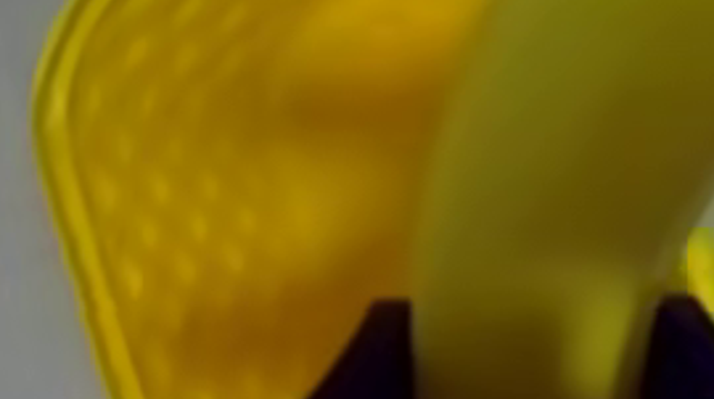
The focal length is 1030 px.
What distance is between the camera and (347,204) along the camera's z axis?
1.273ft

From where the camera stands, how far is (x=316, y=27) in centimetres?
39.0

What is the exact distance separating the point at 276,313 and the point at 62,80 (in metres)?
0.117

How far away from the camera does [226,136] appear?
0.383m

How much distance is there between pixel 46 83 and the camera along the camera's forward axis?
32.3 centimetres

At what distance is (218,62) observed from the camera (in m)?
0.374

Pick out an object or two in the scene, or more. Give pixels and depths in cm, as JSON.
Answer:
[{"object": "open yellow basket", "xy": [199, 165], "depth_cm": 37.1}]

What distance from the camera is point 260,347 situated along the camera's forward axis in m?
0.365

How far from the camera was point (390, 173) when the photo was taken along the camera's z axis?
384 mm

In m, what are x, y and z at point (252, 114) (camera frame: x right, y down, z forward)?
(-0.040, -0.032, 0.390)

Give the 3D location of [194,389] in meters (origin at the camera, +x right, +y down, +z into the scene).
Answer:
(-0.055, 0.063, 0.336)

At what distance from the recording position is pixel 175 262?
0.352 metres

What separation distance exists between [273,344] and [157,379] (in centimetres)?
5.8

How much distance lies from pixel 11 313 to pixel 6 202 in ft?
0.174
